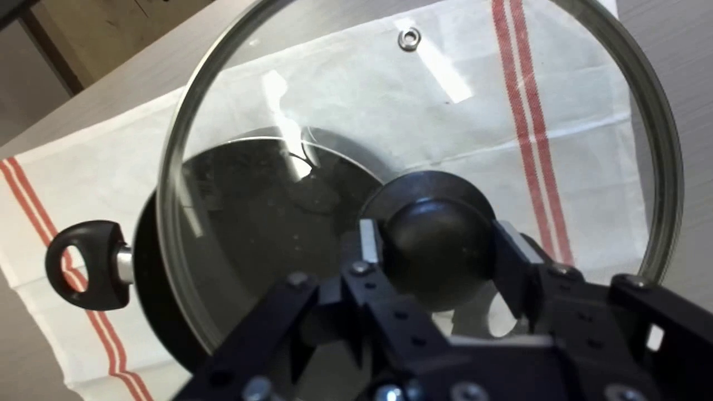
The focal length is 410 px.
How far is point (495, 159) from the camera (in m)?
0.379
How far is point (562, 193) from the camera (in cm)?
38.1
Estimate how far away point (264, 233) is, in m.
0.206
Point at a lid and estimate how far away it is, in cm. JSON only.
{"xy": [350, 93], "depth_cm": 37.5}
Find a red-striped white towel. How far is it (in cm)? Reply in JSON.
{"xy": [503, 112], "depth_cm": 36.4}
